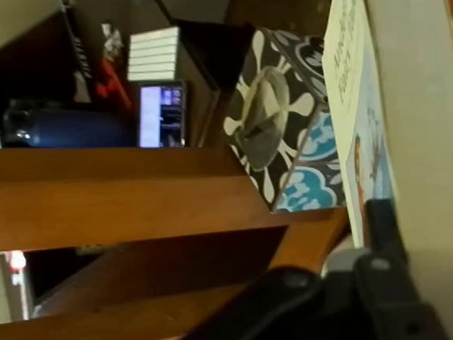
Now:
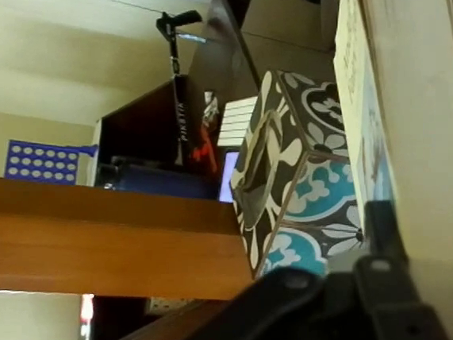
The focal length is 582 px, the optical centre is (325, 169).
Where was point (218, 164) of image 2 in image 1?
[132, 99]
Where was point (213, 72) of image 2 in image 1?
[105, 1]
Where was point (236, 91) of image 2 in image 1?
[139, 22]
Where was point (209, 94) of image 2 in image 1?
[107, 27]
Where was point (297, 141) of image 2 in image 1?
[308, 94]
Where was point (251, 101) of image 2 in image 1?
[165, 34]
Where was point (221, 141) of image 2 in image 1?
[132, 75]
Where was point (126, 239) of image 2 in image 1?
[156, 192]
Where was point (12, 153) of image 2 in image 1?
out of view
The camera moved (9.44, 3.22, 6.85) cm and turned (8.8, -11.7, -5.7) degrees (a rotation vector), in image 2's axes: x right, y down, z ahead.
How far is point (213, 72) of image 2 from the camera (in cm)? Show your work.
In image 1: (105, 1)
Lens distortion: small
Without the rotation = (105, 1) rotated by (-8.8, 11.7, 5.7) degrees = (249, 87)
Shift in x = 249 - 213 = 36 px
Pixels from centre = 249 - 325 = -76 px
Depth = (focal length * move right - pixels from centre * move ahead) / shift = (582 * 9.44 - (-76) * 6.85) / 36 = (5494.08 - (-520.6)) / 36 = 6014.68 / 36 = 167.1 cm
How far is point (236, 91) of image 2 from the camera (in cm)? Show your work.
In image 1: (139, 22)
Lens distortion: small
Without the rotation = (139, 22) rotated by (-8.8, 11.7, 5.7) degrees = (277, 108)
Shift in x = 277 - 236 = 41 px
Pixels from centre = 277 - 325 = -48 px
Depth = (focal length * move right - pixels from centre * move ahead) / shift = (582 * 9.44 - (-48) * 6.85) / 41 = (5494.08 - (-328.8)) / 41 = 5822.88 / 41 = 142.0 cm
